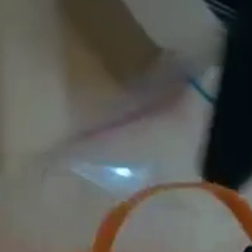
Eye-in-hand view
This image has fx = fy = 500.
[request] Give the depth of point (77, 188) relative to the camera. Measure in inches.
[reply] Approx. 12.9in
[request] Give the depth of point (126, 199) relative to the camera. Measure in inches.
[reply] Approx. 13.3in
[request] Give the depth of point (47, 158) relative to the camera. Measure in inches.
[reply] Approx. 13.0in
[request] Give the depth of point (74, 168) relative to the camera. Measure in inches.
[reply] Approx. 13.3in
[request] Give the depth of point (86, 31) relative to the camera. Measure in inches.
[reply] Approx. 16.8in
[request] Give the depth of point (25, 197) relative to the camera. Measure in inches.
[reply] Approx. 12.0in
